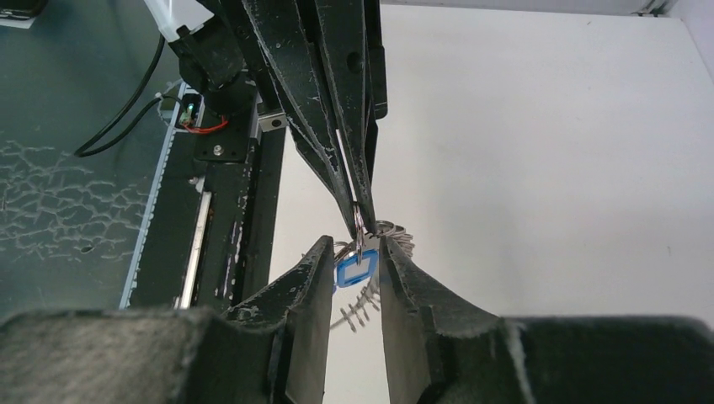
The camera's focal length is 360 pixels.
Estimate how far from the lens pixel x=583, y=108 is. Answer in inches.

I'd estimate 22.5 in.

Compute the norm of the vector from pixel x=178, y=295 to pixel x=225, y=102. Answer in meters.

Estimated: 0.257 m.

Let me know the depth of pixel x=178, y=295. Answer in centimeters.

Somewhere near 42.5 cm.

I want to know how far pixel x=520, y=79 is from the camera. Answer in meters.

Estimated at 0.590 m.

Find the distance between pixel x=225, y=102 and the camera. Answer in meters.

I'd estimate 0.493 m.

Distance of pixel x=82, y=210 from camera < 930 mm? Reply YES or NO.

YES

